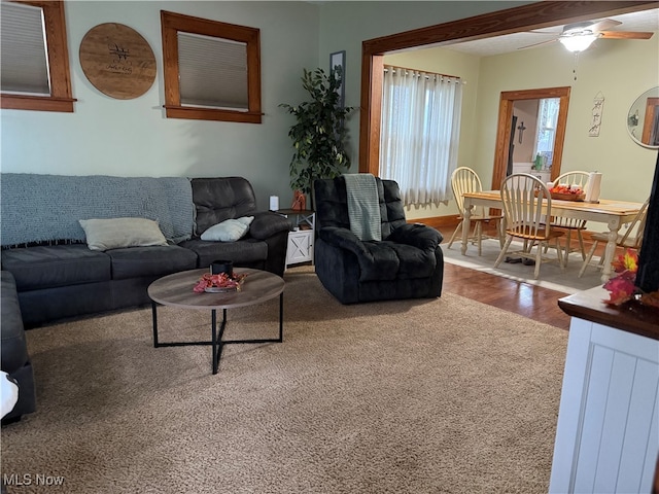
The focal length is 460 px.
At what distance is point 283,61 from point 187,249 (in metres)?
2.48

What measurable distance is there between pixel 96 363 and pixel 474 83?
6.46m

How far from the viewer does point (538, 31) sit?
17.3 ft

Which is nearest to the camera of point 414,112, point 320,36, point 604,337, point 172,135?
point 604,337

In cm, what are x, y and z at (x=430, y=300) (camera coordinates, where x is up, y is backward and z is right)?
(-42, -364, 81)

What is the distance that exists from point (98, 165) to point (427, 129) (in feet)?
14.0

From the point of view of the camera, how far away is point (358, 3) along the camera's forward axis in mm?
4523

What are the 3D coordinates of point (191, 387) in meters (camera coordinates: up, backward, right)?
(-0.69, -2.26, -0.68)

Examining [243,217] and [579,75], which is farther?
[579,75]

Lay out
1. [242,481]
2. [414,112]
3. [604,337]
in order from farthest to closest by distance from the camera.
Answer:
[414,112]
[242,481]
[604,337]

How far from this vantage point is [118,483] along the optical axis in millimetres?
1616

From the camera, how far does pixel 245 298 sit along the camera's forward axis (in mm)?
2402

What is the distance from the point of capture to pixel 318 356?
8.60 ft

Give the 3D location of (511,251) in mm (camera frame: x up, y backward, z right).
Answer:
(-55, -5418, 2148)

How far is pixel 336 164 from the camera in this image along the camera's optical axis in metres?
4.89

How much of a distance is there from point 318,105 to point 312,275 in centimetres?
173

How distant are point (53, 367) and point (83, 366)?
155 mm

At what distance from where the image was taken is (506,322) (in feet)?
10.5

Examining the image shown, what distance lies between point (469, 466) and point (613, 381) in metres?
0.77

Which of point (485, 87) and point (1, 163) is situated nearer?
point (1, 163)

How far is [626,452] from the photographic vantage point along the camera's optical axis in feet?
3.91

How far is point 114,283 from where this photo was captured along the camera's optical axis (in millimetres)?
3131

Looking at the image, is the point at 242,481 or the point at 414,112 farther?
the point at 414,112
